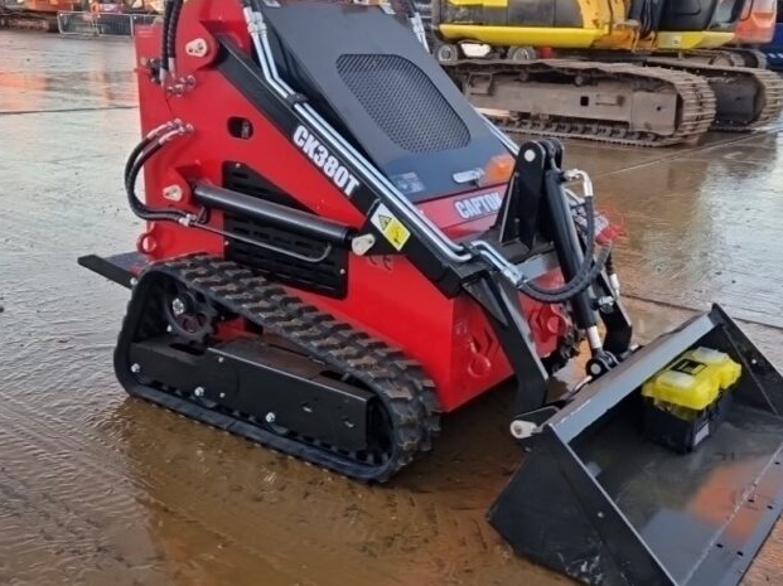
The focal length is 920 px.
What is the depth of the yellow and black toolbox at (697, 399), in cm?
280.5
